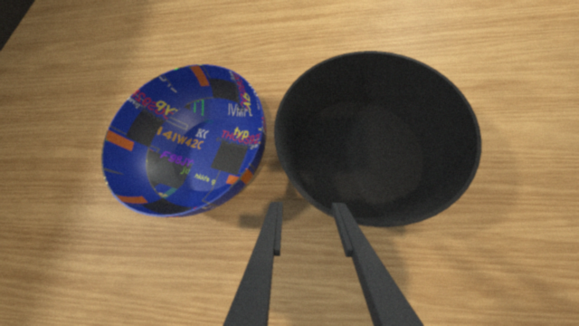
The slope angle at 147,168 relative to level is 49°.
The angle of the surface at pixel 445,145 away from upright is 8°.
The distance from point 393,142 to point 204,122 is 23 cm.
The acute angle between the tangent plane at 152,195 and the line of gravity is 33°.
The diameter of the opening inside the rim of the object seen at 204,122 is 16 cm.
